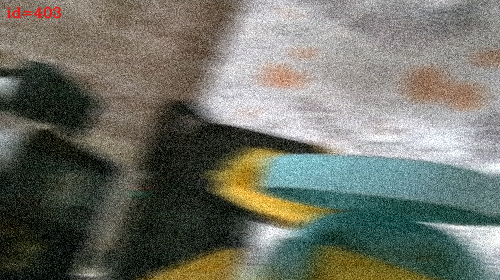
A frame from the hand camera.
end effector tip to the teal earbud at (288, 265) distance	1.1 cm
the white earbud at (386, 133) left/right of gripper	right
